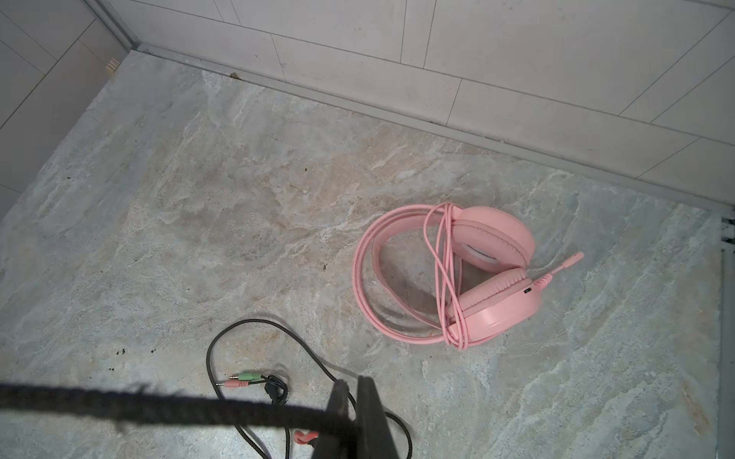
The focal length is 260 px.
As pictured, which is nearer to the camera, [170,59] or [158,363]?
[158,363]

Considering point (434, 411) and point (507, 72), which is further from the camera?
point (507, 72)

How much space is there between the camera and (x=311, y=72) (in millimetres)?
490

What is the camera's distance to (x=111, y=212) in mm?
455

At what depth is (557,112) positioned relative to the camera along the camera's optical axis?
378 mm

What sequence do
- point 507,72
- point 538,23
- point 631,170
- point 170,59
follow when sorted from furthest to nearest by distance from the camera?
point 170,59, point 631,170, point 507,72, point 538,23

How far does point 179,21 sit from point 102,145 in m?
0.27

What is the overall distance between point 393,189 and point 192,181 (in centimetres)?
35.4

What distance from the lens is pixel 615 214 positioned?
385 millimetres

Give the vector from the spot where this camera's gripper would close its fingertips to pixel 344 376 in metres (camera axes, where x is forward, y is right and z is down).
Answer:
(0.258, -0.012, 0.114)

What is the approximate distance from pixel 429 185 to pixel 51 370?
0.64 metres

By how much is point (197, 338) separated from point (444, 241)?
37.3 centimetres

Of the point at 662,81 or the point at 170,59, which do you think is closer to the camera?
the point at 662,81

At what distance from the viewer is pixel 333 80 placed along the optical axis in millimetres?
485

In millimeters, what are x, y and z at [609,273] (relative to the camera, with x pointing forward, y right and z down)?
(362, 359, 34)

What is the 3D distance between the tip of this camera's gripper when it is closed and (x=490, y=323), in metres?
0.23

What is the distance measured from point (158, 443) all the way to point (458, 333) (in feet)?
1.37

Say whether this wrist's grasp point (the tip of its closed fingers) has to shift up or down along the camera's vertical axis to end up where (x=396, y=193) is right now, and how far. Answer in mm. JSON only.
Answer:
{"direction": "up", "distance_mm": 132}

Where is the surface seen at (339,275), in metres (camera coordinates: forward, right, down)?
(0.391, -0.022, 0.042)

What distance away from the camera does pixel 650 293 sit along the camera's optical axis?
35.1cm

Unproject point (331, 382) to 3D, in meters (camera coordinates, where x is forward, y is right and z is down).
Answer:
(0.351, -0.030, 0.172)

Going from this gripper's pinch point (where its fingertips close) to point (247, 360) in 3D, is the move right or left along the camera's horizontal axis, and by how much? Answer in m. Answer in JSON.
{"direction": "left", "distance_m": 0.150}

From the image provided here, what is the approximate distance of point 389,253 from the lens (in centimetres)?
39.4

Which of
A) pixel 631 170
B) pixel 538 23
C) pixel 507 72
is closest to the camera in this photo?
pixel 538 23

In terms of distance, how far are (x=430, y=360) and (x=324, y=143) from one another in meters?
0.37

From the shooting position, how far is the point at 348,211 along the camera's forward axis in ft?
1.38

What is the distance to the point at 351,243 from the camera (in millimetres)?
404
